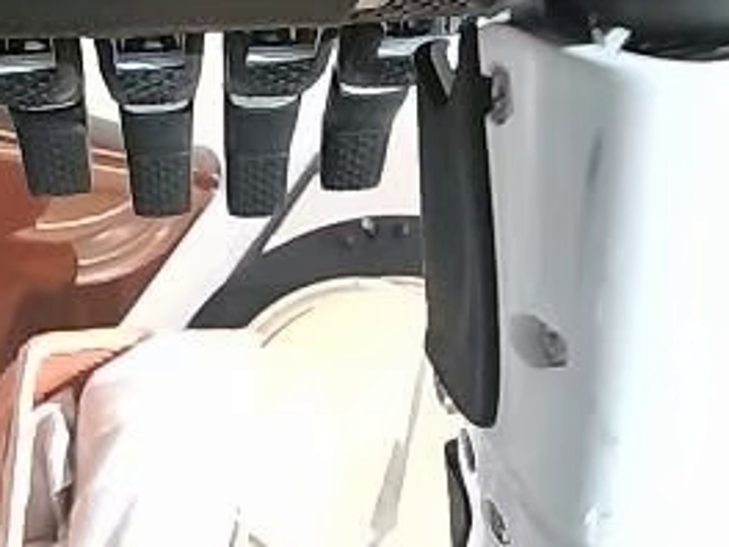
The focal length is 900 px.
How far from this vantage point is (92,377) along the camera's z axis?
47.6 cm

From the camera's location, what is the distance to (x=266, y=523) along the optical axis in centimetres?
67.6

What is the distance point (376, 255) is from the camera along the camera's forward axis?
769 mm

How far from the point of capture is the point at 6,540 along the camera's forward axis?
0.418 metres

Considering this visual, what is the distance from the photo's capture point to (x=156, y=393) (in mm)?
477

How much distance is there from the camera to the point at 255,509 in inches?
26.63
